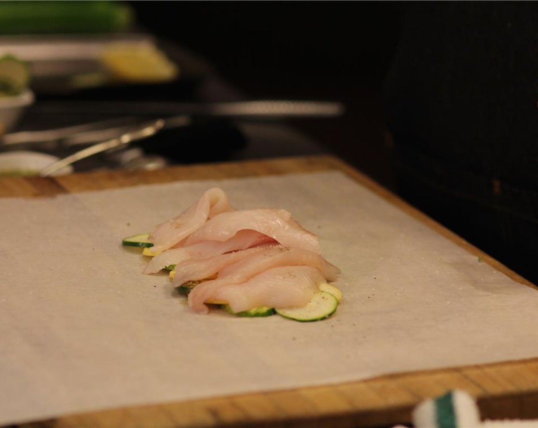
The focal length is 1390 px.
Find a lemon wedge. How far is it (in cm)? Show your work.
Position in the image: (138, 62)
Edge pixels: (101, 55), (179, 71)
Apparent span = √((179 - 101)² + (71 - 55)²) = 80 px
True span ≈ 8.9 cm
Distance = focal length · true span / apparent span = 1390 · 8.9 / 80 = 154.6 cm
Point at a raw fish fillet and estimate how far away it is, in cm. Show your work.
Position in the image: (250, 265)
Edge pixels: (176, 269), (337, 268)
Apparent span = √((337 - 176)² + (269 - 268)²) = 161 px
True span ≈ 10.5 cm
Distance = focal length · true span / apparent span = 1390 · 10.5 / 161 = 90.7 cm
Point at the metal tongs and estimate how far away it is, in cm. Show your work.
Position in the image: (106, 145)
Edge pixels: (38, 174), (187, 117)
Apparent span = √((187 - 38)² + (174 - 117)²) = 160 px
True span ≈ 14.4 cm
Distance = focal length · true span / apparent span = 1390 · 14.4 / 160 = 125.1 cm
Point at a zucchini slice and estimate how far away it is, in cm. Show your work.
Position in the image: (312, 308)
Edge pixels: (281, 316), (337, 301)
Apparent span = √((337 - 281)² + (316 - 301)²) = 58 px
True span ≈ 3.6 cm
Distance = focal length · true span / apparent span = 1390 · 3.6 / 58 = 86.3 cm
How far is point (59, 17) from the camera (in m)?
1.798
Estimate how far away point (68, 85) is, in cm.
149.4
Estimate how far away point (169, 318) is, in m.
0.868
